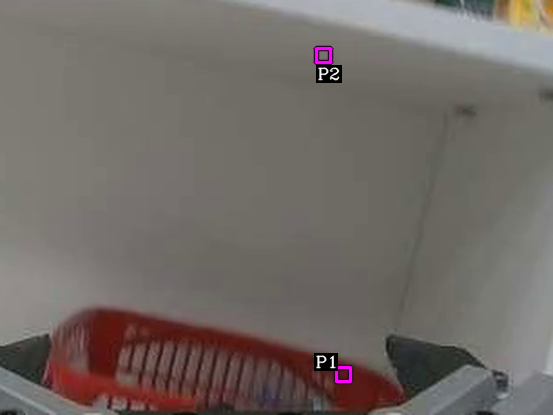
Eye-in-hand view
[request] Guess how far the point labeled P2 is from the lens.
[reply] around 424 mm
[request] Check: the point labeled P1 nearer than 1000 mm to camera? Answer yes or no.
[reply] yes
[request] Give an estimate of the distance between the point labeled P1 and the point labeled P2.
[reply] around 269 mm
